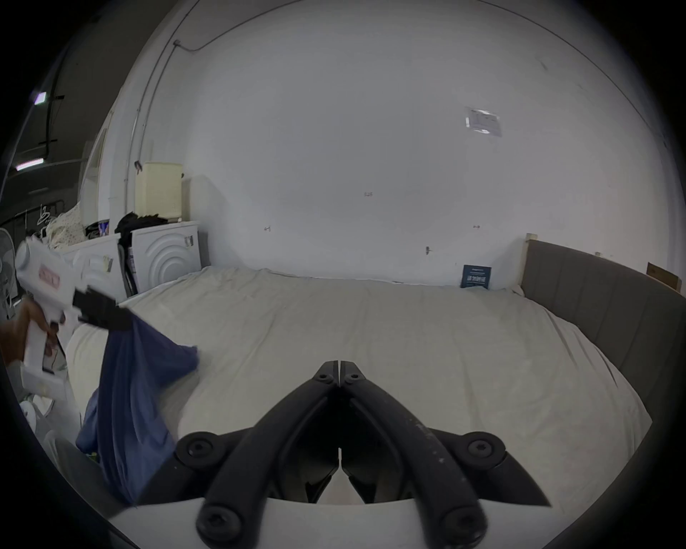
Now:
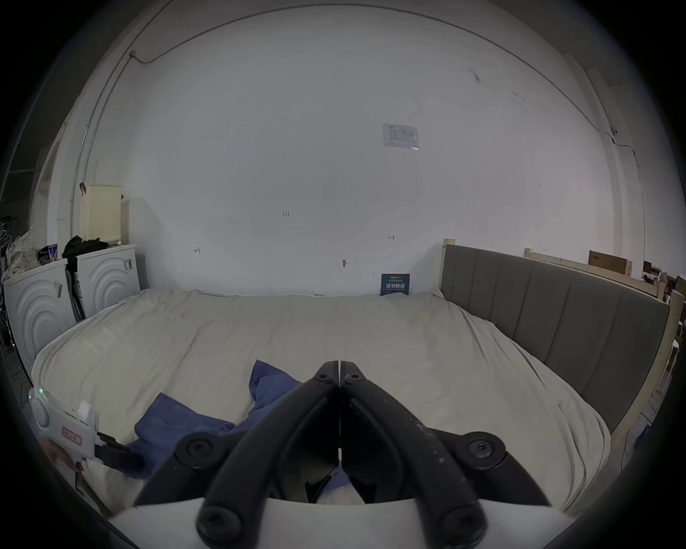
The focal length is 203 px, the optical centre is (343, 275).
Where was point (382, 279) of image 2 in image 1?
[464, 270]
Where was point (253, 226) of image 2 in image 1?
[331, 206]
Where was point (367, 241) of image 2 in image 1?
[452, 229]
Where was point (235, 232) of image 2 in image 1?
[311, 211]
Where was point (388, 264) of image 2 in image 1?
[471, 255]
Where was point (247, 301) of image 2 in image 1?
[323, 283]
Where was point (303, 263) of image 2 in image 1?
[384, 247]
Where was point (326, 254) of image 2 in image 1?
[409, 240]
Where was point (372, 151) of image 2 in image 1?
[456, 134]
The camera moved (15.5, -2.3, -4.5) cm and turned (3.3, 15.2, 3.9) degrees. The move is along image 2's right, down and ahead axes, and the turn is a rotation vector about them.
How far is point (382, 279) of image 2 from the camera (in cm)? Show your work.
Match in image 1: (464, 270)
Lens distortion: too large to triangulate
Depth by eye ≈ 120.1 cm
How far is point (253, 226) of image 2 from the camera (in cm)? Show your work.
Match in image 1: (331, 206)
Lens distortion: too large to triangulate
Depth by eye ≈ 111.7 cm
